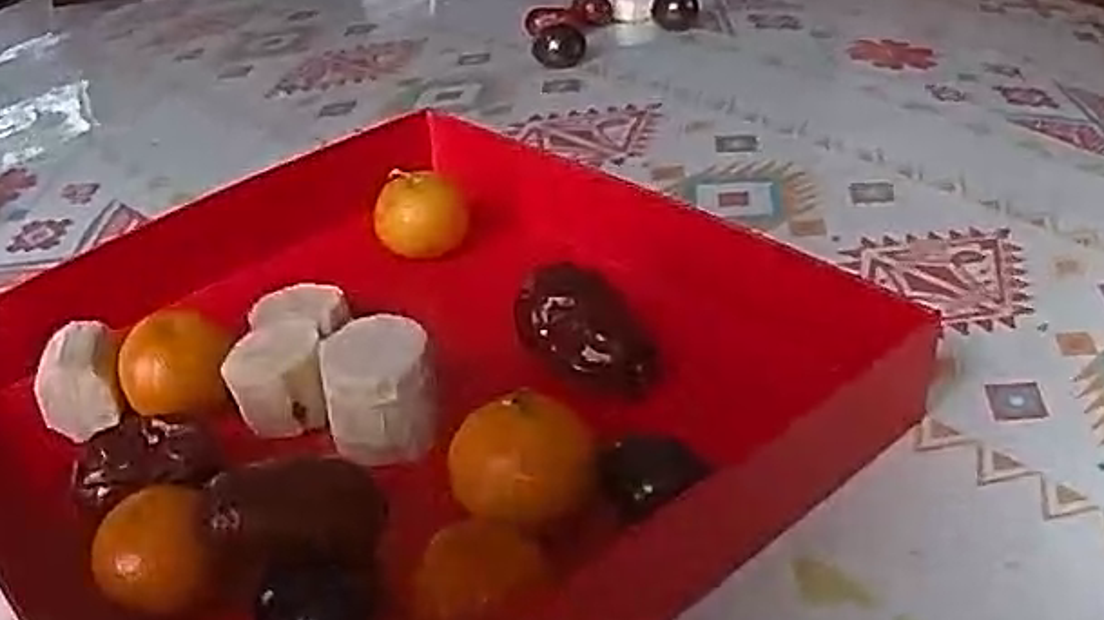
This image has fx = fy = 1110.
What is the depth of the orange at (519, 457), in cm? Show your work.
True span: about 3.6 cm
Edges: (452, 440), (594, 476)
Span in pixels = sqrt((594 - 452)^2 + (476 - 440)^2) = 146 px
Depth = focal length * true span / span in pixels = 1110 * 3.6 / 146 = 27.4 cm
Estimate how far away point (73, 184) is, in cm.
48.1
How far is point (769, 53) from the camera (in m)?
0.566
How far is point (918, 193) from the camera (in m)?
0.429
